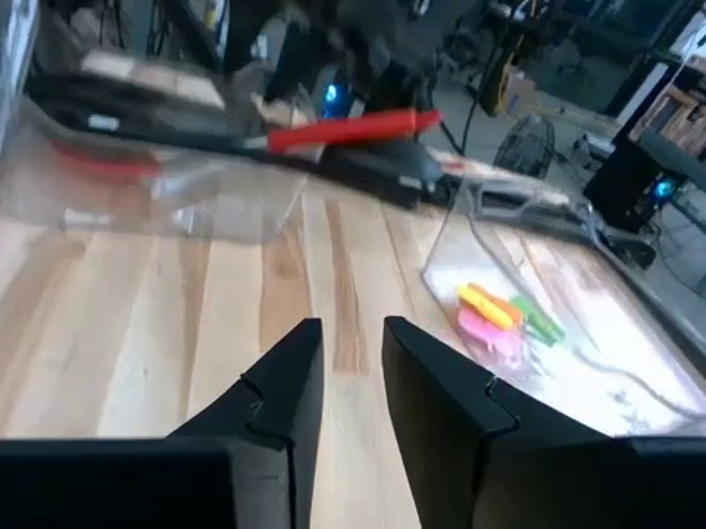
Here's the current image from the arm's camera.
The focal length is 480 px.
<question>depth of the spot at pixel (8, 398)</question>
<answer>Looks like 242 mm.</answer>
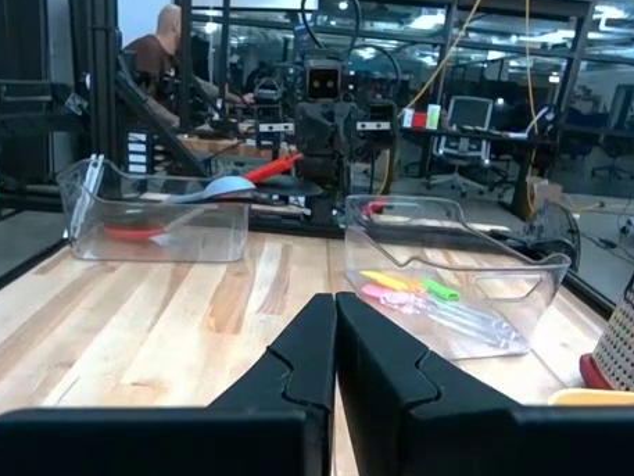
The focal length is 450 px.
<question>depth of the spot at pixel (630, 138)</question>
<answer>Looks like 4720 mm.</answer>
